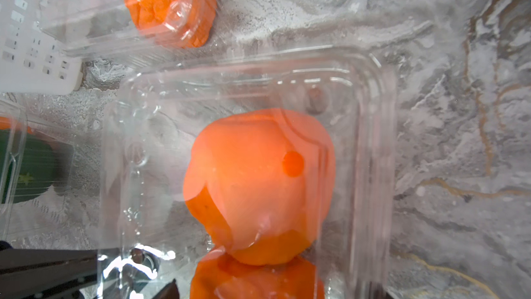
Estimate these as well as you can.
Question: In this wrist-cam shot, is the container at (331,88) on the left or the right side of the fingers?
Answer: It's right for the container at (331,88).

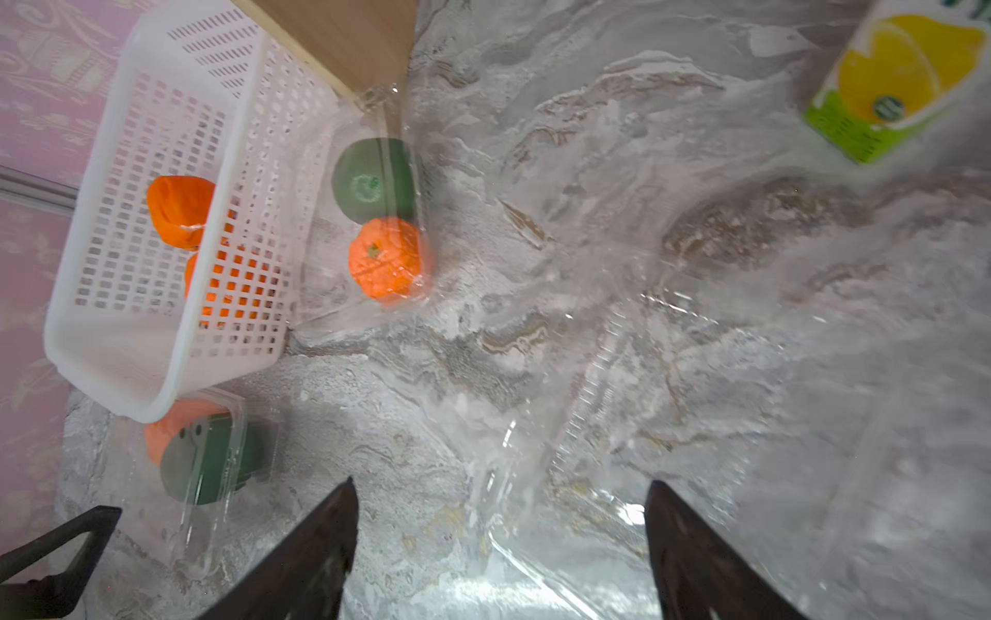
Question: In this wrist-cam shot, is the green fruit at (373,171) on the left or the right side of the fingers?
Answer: It's left for the green fruit at (373,171).

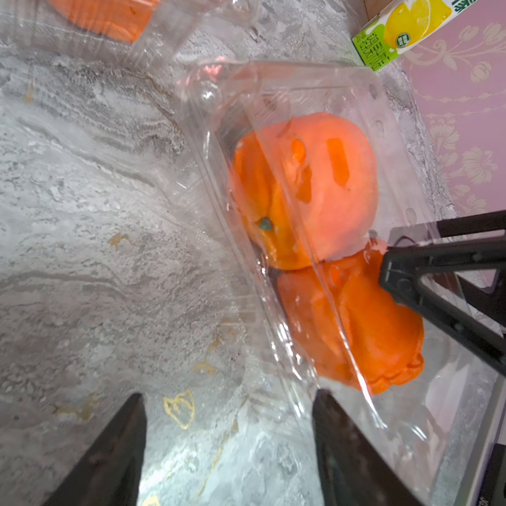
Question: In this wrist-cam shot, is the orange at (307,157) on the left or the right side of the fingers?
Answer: It's right for the orange at (307,157).

